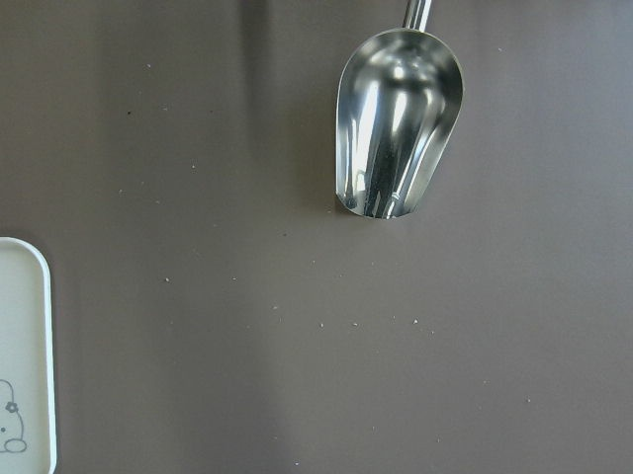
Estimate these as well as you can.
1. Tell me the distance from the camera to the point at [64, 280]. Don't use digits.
Thirty-nine centimetres
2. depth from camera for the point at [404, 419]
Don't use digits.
Forty centimetres
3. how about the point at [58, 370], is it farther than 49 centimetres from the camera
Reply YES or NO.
NO
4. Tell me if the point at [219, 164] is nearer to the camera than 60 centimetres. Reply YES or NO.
YES
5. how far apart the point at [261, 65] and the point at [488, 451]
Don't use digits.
Thirty-nine centimetres
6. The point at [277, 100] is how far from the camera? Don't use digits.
Thirty-nine centimetres
